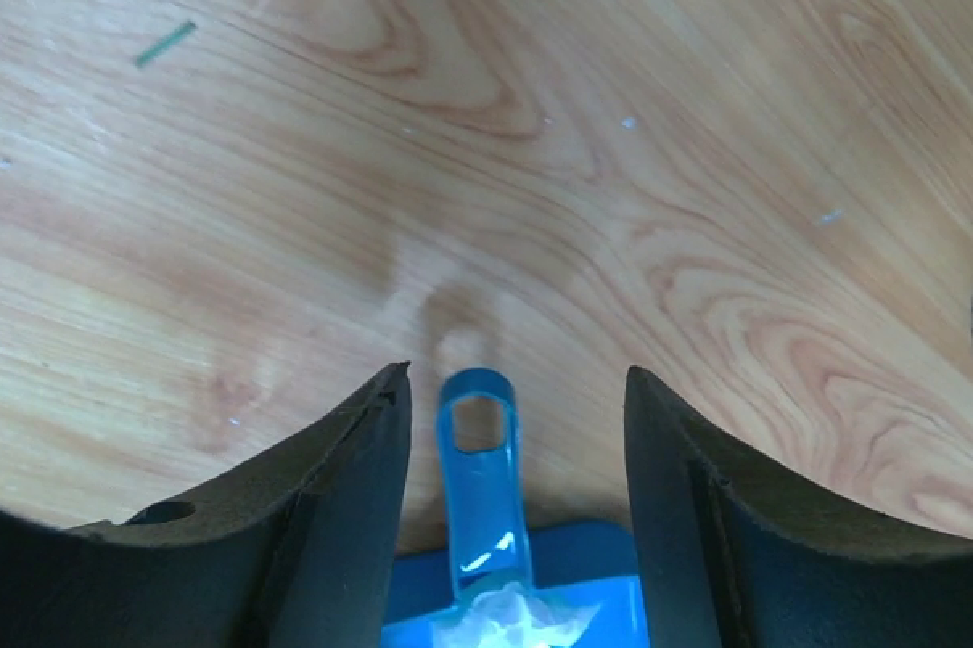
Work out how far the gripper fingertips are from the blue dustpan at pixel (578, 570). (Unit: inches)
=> 3
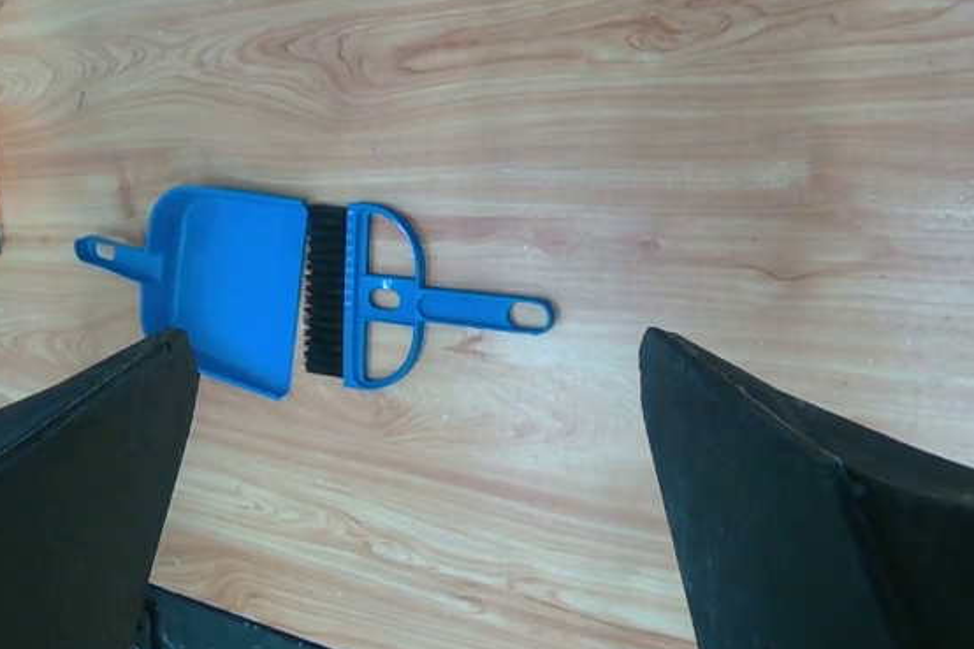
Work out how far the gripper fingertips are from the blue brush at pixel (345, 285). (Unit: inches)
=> 11
